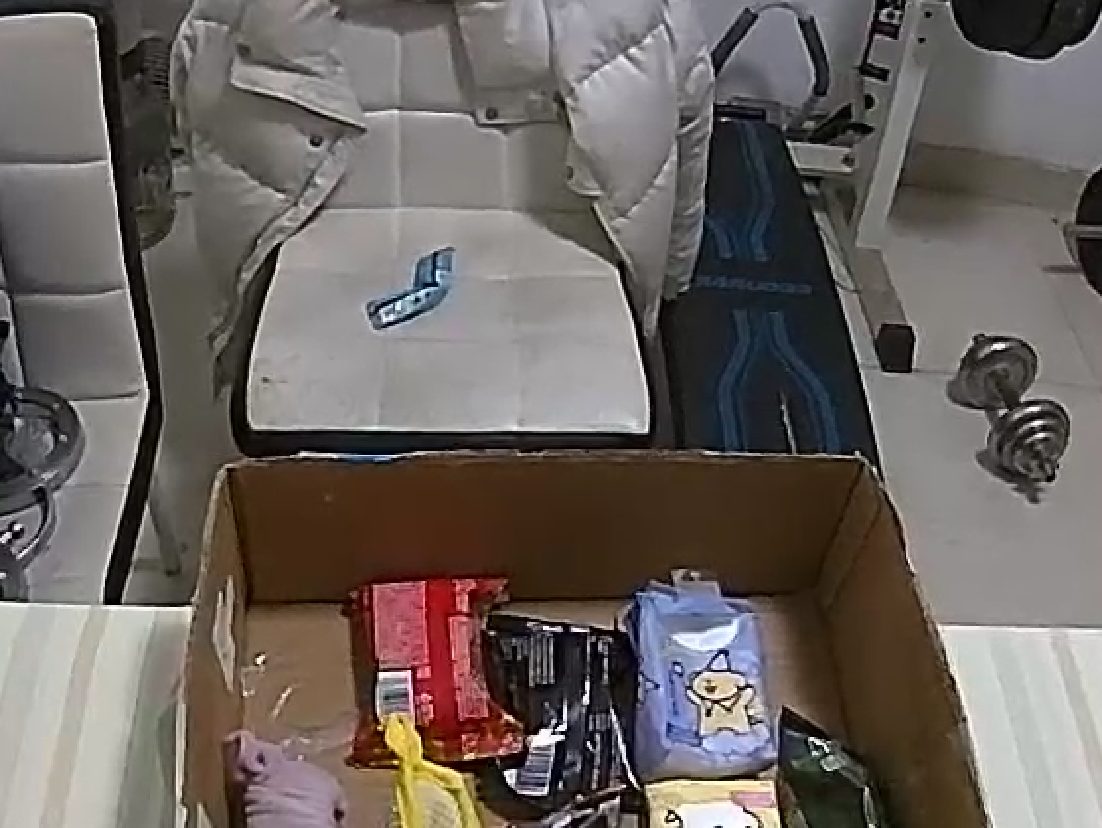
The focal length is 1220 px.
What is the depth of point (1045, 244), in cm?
208.1
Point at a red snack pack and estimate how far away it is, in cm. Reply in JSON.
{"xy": [425, 655], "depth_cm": 58.0}
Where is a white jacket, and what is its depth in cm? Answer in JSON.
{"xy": [609, 10], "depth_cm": 117.7}
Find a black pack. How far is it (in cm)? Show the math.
Pixel: (559, 694)
Endpoints: (506, 710), (627, 710)
Size in pixels = 627 - 506 = 121 px
Actual size ≈ 5.8 cm
Distance from the camera = focal length × actual size / size in pixels = 1220 × 5.8 / 121 = 58.5 cm
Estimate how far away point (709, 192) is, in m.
1.77
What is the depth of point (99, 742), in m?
0.59
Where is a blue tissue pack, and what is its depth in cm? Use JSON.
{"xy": [698, 674], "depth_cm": 57.4}
